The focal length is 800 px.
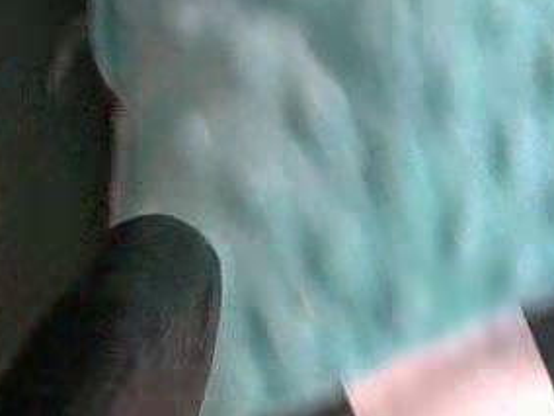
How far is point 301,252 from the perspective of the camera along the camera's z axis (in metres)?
0.136

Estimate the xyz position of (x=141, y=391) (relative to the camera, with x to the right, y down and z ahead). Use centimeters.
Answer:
(-1.2, 1.7, 7.4)

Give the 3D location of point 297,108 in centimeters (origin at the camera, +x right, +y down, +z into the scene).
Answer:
(0.4, -1.7, 13.6)

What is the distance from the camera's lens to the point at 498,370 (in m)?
0.179

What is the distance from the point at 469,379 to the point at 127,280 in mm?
116

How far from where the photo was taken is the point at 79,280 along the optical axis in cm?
8.5

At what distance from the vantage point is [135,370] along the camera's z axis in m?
0.074

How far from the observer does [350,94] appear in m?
0.135

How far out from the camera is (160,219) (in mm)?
100

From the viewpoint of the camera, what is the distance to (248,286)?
0.137 metres

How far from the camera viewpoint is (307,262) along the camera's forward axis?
0.137 metres

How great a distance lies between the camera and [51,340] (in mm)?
74

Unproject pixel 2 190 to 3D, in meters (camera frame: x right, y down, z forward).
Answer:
(-0.064, -0.004, 0.198)
